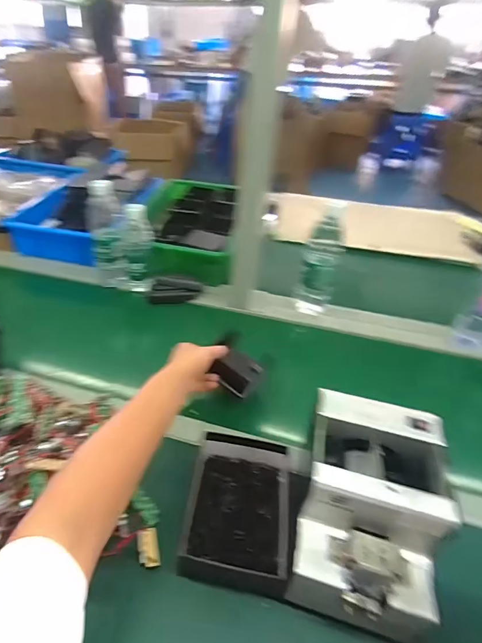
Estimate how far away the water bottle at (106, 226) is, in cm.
84.9
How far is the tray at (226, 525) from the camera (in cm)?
48.3
